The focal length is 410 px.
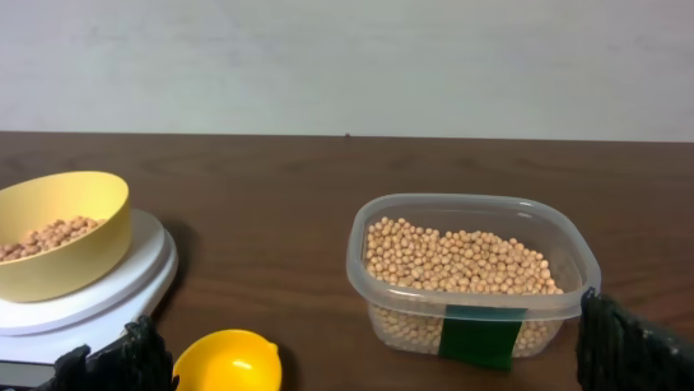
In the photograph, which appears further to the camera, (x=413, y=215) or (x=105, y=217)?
(x=105, y=217)

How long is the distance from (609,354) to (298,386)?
0.230m

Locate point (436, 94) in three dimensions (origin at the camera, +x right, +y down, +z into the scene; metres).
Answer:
(0.123, -0.138, 0.565)

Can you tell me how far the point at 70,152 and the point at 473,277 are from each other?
58.4cm

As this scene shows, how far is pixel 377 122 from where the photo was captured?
595 millimetres

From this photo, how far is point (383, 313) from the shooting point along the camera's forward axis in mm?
261

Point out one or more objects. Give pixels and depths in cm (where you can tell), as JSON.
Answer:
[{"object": "clear tub", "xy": [376, 229]}, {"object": "plain green label", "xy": [478, 335], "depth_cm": 24.8}]

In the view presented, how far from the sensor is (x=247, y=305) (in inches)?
13.18

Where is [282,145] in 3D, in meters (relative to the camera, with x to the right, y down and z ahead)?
(-0.092, -0.071, 0.598)

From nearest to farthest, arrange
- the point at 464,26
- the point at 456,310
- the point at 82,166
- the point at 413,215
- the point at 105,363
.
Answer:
1. the point at 105,363
2. the point at 456,310
3. the point at 413,215
4. the point at 464,26
5. the point at 82,166

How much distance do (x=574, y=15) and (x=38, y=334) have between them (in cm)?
61.9

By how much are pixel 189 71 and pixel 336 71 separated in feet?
0.685

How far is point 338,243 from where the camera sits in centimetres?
40.0

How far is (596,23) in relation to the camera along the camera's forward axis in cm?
49.8

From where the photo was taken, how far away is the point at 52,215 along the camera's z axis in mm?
347

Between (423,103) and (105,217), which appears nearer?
(105,217)

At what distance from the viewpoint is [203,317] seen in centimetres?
32.4

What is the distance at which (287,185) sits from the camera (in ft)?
1.647
